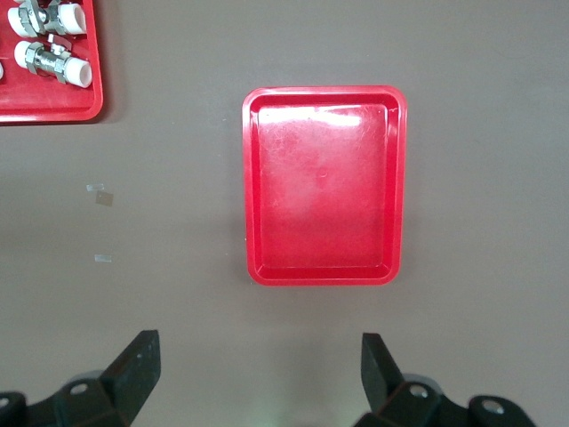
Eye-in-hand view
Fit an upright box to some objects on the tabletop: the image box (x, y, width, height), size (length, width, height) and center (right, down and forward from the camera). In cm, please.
red plastic tray: [243, 86, 163, 200]; [32.4, 26.0, 3.1]; [6.6, -4.1, 58.4] cm

